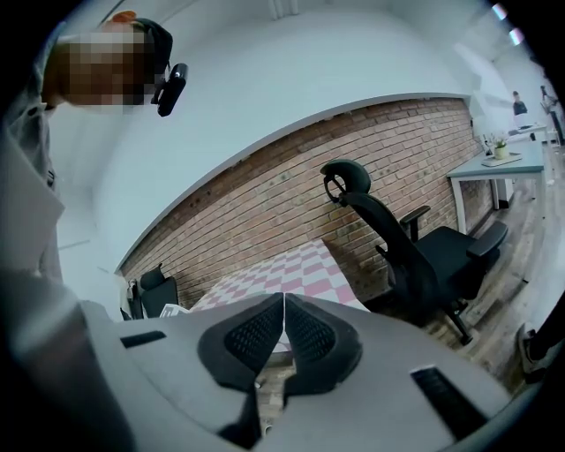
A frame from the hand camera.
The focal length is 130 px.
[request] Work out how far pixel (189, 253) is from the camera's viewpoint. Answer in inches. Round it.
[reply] It's roughly 40 inches from the lens.
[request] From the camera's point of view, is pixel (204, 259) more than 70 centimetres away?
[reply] yes
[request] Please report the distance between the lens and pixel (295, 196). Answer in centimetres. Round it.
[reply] That's 83 centimetres.
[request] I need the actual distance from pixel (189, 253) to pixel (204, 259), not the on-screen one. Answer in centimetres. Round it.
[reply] Looks like 17 centimetres.
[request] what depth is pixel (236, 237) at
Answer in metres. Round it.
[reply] Pixel (236, 237) sits about 0.92 metres away.
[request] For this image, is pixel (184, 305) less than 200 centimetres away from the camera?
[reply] yes
